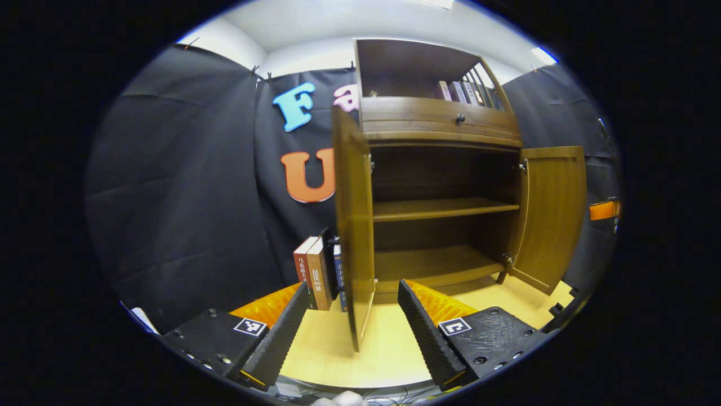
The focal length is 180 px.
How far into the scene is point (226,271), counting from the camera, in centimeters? 58.1 cm
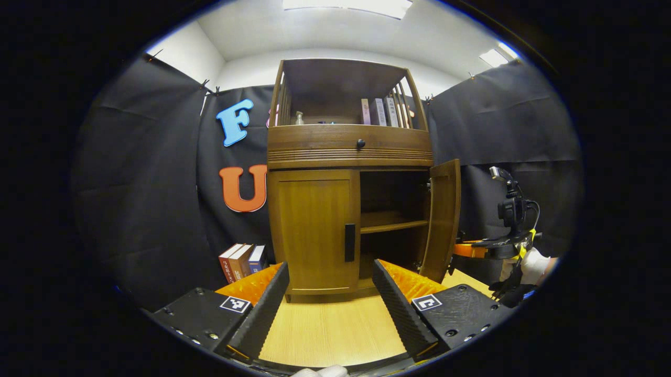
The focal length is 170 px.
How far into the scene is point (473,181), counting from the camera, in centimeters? 80.0 cm
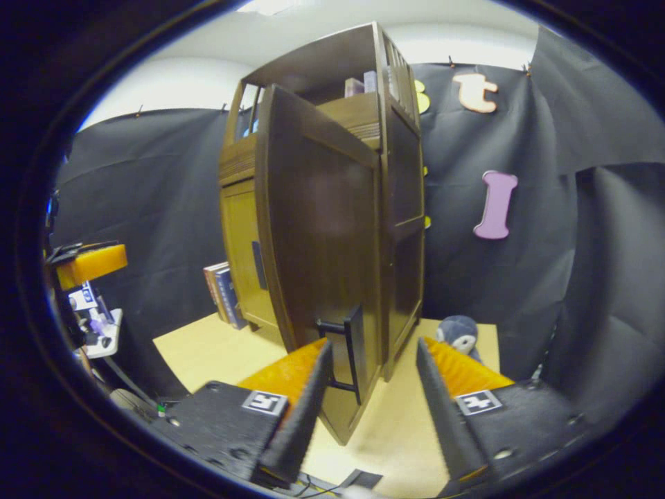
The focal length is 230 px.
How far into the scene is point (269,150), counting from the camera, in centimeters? 12.4 cm
